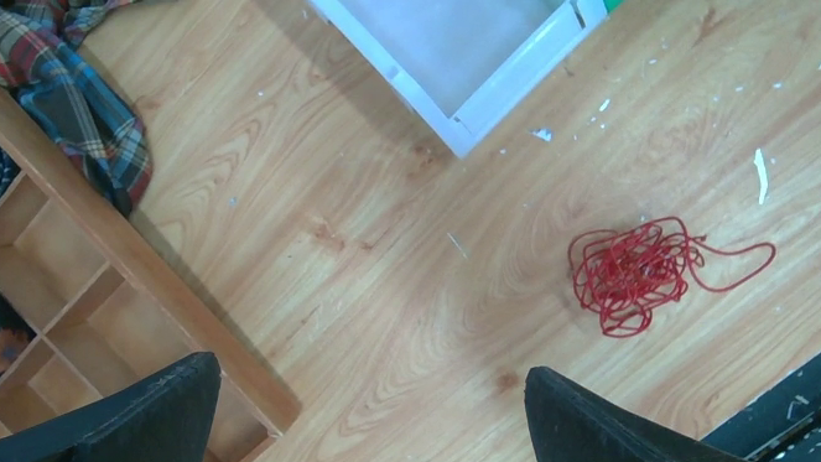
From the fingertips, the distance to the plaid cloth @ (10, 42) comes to 40.6 cm.
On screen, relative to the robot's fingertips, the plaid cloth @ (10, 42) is higher.
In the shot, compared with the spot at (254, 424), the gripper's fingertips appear higher.
